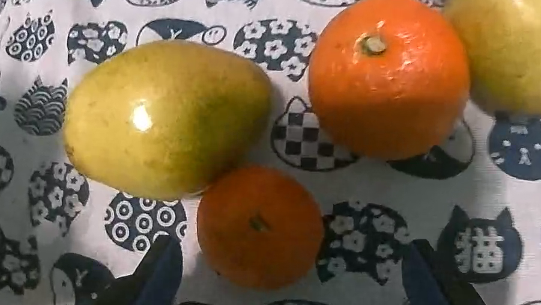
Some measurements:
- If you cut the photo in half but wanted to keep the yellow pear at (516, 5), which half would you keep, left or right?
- Right
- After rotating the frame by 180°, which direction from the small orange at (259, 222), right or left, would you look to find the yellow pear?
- Left
